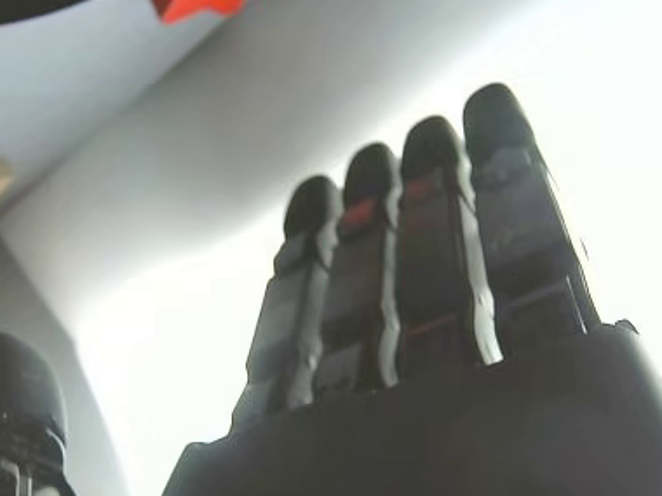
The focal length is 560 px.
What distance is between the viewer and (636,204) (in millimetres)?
265

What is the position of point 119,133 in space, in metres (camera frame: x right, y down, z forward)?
(-0.122, -0.066, 0.324)

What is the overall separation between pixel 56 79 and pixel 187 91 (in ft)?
0.232

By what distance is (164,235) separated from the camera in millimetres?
336

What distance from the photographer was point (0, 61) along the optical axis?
0.221 metres

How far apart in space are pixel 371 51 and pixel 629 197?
135mm

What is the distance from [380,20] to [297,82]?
0.161 ft

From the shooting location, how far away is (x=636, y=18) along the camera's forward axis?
0.246 metres

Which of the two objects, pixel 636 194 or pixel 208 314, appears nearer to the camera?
pixel 636 194

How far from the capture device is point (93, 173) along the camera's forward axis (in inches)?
13.25

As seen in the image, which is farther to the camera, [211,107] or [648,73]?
[211,107]

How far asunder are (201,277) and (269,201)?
0.220 ft

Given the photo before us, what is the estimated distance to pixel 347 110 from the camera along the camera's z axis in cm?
28.7

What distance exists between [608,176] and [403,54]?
108mm

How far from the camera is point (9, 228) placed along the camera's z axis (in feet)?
1.202

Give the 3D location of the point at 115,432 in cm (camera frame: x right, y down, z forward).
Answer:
(-15.3, 13.1, 38.5)

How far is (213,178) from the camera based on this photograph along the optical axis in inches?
12.48

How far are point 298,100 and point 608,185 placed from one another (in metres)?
0.152

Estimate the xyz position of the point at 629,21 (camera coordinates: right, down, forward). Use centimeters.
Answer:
(12.3, -9.3, 24.7)

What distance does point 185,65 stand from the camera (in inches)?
11.96

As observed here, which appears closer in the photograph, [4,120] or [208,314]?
[4,120]
